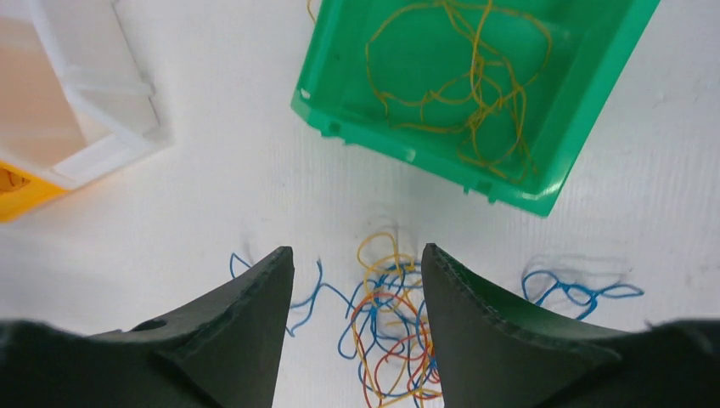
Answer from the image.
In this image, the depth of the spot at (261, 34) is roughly 30 centimeters.
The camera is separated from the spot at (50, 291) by 45 centimeters.
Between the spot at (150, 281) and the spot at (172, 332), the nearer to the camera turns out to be the spot at (172, 332).
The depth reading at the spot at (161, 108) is 35 centimeters.
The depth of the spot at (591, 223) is 25 centimeters.
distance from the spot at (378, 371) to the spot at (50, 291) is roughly 42 centimeters
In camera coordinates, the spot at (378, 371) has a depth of 33 centimeters.
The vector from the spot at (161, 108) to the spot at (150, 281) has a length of 18 centimeters.
